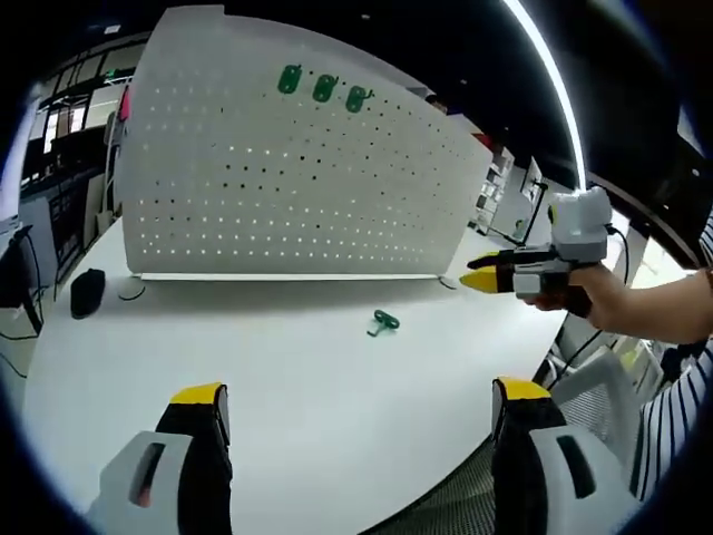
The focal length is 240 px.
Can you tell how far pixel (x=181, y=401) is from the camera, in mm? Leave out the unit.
67
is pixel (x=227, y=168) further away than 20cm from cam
Yes.
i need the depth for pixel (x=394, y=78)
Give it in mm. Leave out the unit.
2386
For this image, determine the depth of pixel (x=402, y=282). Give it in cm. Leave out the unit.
53.0
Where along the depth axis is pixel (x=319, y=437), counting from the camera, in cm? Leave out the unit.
18.1
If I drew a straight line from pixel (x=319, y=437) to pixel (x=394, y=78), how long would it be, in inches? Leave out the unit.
143.6
